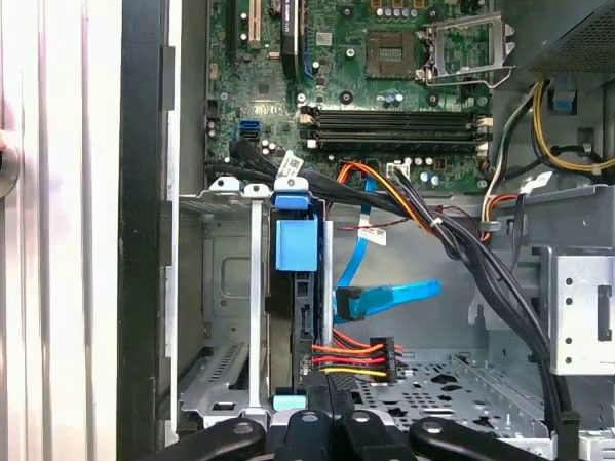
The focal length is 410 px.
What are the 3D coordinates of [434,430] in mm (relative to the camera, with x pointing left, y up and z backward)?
(-33, -52, -106)

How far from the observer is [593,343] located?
20.7cm

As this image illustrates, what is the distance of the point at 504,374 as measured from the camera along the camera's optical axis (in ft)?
1.068

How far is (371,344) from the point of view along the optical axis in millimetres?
226

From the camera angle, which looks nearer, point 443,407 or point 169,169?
point 169,169

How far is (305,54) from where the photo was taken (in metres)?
0.338

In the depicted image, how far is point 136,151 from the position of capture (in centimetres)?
19.1

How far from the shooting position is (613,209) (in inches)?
8.42

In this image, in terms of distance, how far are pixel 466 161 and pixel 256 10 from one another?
22.0cm

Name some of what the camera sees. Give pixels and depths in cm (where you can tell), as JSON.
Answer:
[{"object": "disk", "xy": [296, 292], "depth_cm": 21.3}, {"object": "multicoloured power plug", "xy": [357, 355], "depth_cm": 21.2}, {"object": "blue data cable", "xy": [386, 296]}, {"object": "motherboard", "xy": [376, 75], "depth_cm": 35.1}, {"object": "drive cage", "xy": [233, 302], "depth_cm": 36.2}]

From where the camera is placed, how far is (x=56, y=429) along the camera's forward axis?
0.362 metres

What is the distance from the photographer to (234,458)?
0.098m

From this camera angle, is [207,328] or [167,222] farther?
[207,328]

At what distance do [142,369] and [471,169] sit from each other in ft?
0.978

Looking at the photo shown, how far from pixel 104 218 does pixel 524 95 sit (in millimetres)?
392

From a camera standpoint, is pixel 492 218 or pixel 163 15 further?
pixel 492 218

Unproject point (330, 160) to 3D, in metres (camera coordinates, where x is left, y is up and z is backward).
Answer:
(-0.019, 0.060, -0.350)

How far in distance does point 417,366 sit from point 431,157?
0.179m
